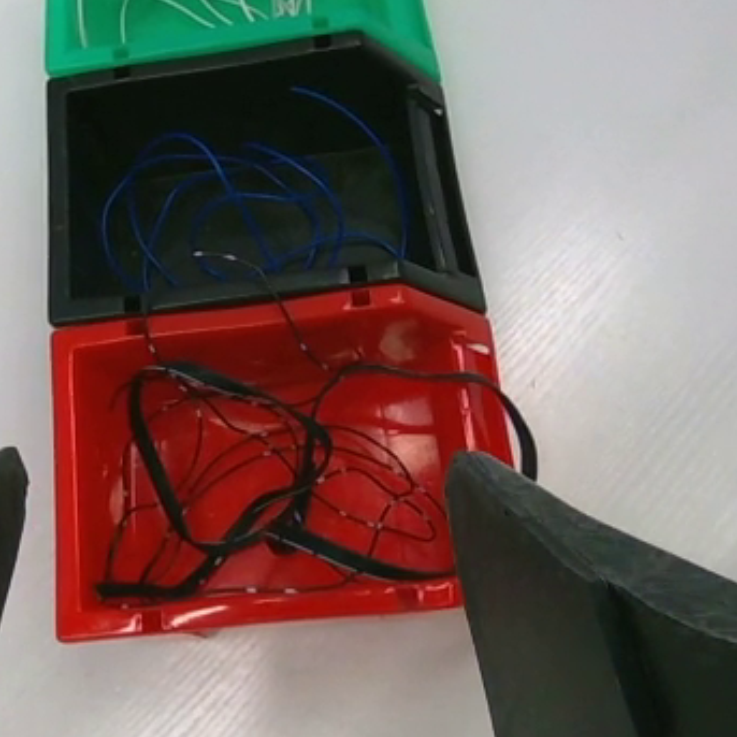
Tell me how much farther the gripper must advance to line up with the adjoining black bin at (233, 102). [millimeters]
259
